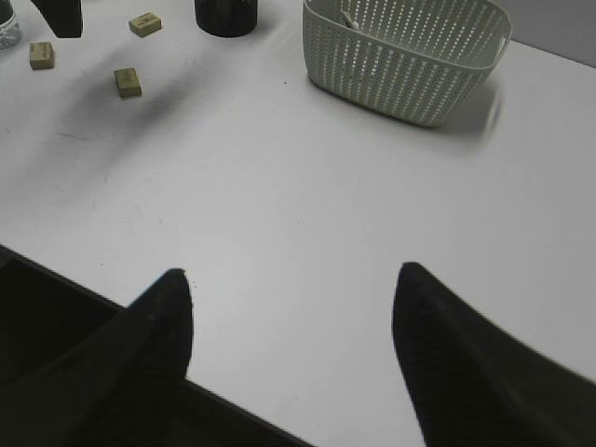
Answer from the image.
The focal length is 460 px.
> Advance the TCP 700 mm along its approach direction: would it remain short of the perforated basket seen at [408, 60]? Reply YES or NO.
NO
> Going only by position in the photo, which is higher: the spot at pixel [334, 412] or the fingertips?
In the photo, the fingertips appear higher than the spot at pixel [334, 412].
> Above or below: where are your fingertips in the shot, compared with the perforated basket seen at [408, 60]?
The fingertips appear below the perforated basket seen at [408, 60] in the shot.
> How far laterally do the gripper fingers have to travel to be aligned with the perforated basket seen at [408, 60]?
4.4 in right, roughly.
